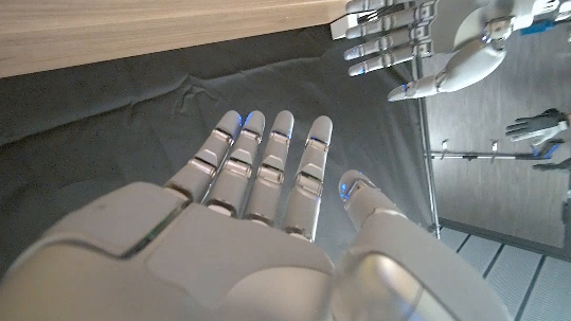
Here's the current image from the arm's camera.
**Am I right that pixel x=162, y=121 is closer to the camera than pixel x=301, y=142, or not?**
yep

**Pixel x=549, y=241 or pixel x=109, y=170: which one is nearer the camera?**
pixel x=109, y=170

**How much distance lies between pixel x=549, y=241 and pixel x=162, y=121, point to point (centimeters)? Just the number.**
299.6

